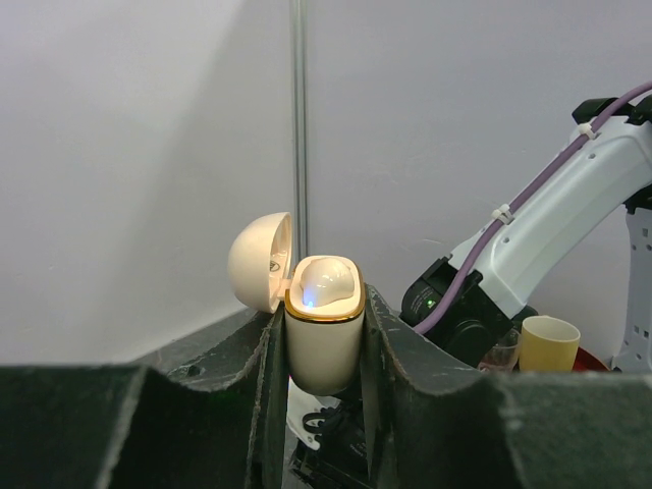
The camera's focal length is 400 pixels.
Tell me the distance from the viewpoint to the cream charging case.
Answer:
Its depth is about 10.6 centimetres.
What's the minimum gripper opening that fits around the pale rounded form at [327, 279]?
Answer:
The pale rounded form at [327, 279]: about 1.5 centimetres.
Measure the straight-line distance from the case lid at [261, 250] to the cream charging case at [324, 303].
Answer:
Estimated: 2.2 centimetres.
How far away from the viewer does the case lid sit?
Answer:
Maybe 10.3 centimetres.
